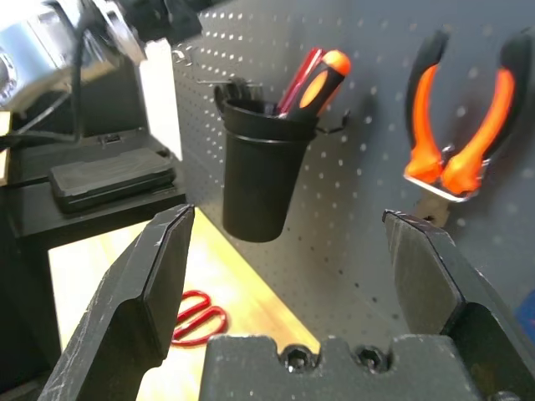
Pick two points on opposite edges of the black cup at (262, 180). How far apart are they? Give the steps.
Actual span ~ 13.2 cm
Endpoints: (256, 241), (271, 103)
Apparent span = sqrt((271 - 256)**2 + (241 - 103)**2) = 139 px
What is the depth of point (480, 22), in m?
0.196
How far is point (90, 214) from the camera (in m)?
0.897
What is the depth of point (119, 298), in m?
0.077
